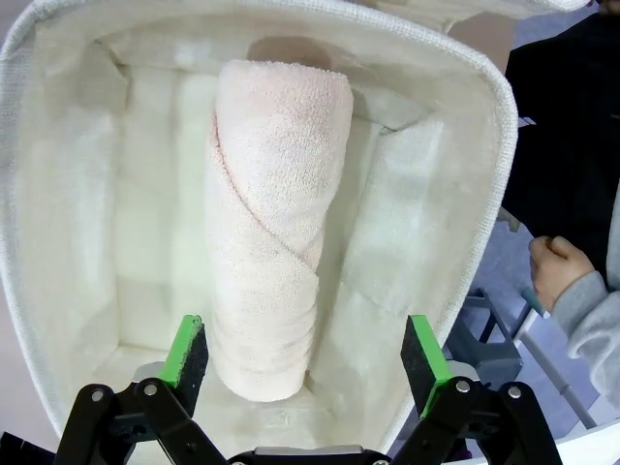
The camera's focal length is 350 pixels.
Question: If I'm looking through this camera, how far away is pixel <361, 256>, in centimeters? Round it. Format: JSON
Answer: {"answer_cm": 25}

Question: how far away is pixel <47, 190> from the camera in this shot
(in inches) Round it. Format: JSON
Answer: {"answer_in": 6}

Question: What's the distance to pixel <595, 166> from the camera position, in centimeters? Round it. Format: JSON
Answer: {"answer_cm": 29}

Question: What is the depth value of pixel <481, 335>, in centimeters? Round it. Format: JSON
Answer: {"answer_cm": 133}

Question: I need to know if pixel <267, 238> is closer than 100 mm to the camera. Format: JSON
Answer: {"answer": false}

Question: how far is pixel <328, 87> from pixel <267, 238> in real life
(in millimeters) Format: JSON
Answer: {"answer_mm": 82}

